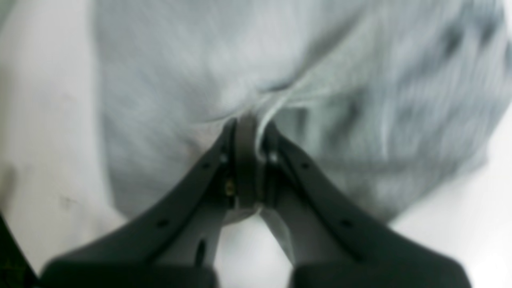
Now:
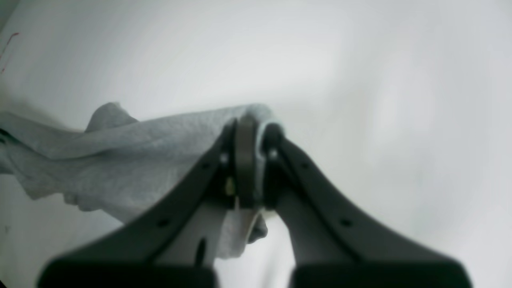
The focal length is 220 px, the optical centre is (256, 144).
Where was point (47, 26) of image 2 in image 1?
out of view
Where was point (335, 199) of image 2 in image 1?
on the gripper
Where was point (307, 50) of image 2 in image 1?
out of view
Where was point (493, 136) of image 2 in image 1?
out of view
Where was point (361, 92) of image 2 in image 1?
out of view
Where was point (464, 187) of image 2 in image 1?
out of view
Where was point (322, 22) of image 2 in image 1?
out of view
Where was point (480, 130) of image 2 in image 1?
out of view
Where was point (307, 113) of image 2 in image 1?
out of view
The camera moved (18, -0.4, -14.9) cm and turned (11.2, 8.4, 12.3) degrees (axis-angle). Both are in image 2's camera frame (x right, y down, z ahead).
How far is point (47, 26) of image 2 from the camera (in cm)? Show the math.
Match in image 1: out of view, so can't triangulate
Depth by eye ≈ 49.3 cm
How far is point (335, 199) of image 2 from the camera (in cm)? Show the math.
Match in image 1: it moves with the camera, so can't triangulate
Depth by eye ≈ 6.7 cm
